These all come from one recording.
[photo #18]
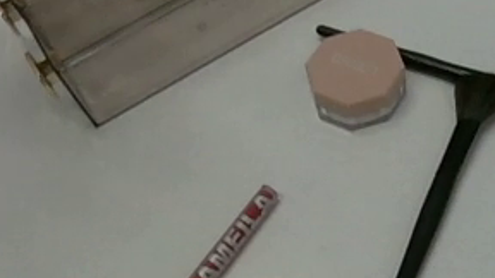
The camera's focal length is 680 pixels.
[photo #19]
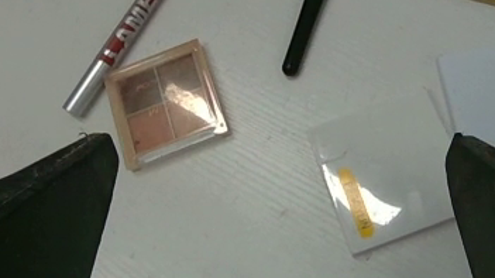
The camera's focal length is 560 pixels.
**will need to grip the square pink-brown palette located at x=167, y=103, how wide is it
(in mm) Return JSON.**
{"estimate_mm": 69}

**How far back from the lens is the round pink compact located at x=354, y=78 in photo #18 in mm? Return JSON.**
{"estimate_mm": 450}

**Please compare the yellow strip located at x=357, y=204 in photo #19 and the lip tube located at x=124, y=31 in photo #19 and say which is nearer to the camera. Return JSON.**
{"estimate": "yellow strip"}

